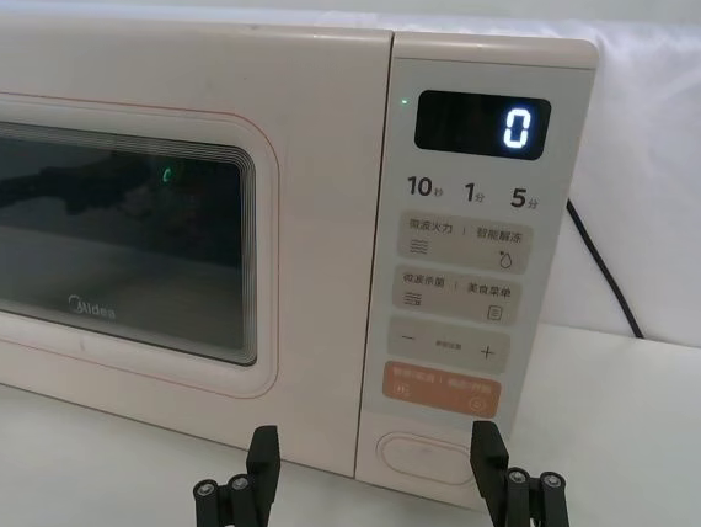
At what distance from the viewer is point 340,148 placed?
0.22 metres

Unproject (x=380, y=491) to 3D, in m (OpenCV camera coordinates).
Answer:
(0.019, 0.141, 0.292)

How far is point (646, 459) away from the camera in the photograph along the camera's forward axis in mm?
333

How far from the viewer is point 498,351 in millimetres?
232

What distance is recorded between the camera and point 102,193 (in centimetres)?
27.4

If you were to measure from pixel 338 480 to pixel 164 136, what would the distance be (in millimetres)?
225

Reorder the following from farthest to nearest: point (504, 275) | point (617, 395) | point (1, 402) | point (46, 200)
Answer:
point (617, 395), point (1, 402), point (46, 200), point (504, 275)

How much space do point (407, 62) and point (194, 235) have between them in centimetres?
14.4

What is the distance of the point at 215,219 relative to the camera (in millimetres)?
259

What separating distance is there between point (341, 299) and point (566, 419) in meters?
0.24

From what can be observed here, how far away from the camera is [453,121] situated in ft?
0.67

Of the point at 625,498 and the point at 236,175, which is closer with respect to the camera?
the point at 236,175

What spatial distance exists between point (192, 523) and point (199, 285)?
0.440ft

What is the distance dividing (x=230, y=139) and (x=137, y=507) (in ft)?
0.70

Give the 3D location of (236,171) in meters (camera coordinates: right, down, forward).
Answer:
(-0.057, -0.046, 0.244)

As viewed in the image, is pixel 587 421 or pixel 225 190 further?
pixel 587 421

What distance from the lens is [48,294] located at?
1.027ft

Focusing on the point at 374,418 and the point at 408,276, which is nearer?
the point at 408,276

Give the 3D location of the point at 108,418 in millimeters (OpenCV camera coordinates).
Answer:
(-174, 111, 344)

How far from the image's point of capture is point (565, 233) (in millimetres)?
496

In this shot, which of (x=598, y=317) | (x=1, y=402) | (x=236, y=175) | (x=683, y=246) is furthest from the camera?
(x=598, y=317)

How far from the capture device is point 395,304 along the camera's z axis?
0.24 meters

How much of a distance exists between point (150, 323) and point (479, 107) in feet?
0.73
